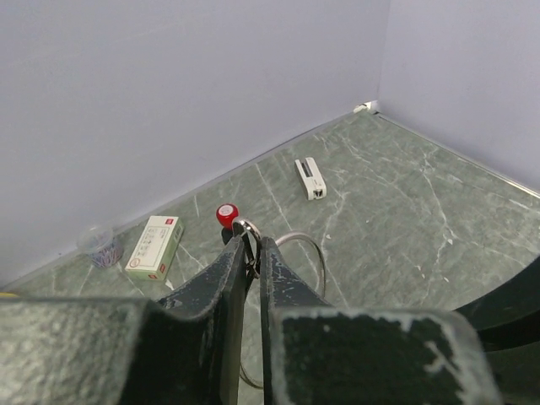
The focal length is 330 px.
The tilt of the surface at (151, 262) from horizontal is 4°.
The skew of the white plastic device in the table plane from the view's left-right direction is 79°.
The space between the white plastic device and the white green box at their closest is 23 centimeters.
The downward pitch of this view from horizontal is 45°.
